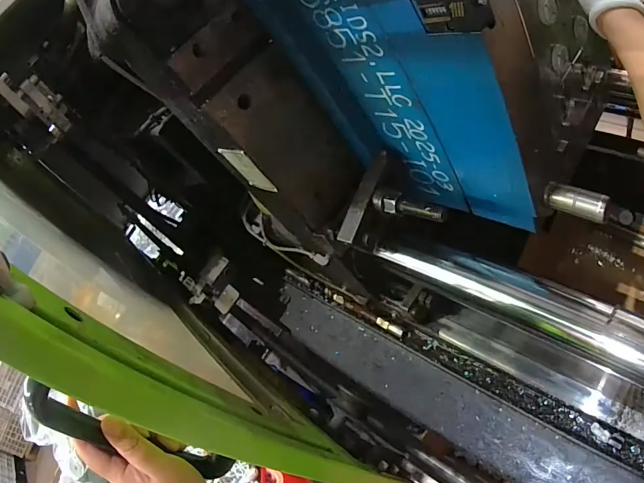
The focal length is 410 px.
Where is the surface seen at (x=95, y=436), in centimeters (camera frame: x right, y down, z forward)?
(-16.2, 12.4, 22.8)

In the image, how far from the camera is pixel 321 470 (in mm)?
307

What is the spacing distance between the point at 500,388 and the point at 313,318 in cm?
36.4

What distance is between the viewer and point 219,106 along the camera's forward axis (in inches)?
14.29

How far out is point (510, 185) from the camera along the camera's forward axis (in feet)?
1.20

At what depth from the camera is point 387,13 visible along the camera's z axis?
0.29 metres

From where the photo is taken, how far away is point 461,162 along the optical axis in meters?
0.40

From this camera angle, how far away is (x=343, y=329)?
2.222 feet

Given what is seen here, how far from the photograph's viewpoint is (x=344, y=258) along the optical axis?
0.52m

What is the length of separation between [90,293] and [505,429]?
1.01m

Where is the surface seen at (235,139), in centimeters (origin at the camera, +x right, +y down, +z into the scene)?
(-8.5, -9.9, 38.5)

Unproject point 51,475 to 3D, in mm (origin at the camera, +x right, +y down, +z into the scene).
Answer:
(-1981, 1481, 2051)

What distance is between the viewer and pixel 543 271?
777 millimetres

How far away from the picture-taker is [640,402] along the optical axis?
13.46 inches
